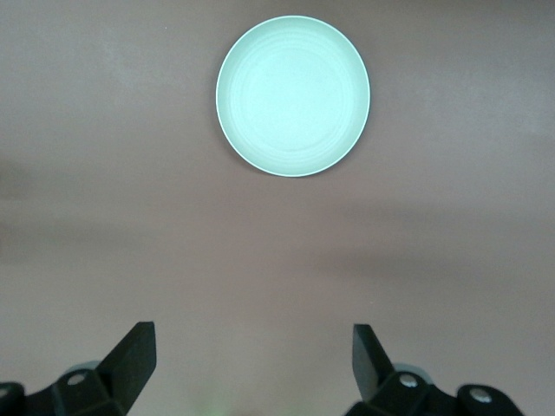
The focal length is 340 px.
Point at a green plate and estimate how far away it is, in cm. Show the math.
Position in the image: (293, 86)
Endpoints: (216, 96), (369, 96)
Apparent size = 369 - 216 = 153 px
Physical size ≈ 22.4 cm
Depth = focal length × physical size / apparent size = 340 × 22.4 / 153 = 49.8 cm
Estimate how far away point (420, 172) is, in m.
0.540
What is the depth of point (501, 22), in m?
0.487
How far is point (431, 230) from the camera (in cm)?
56.4
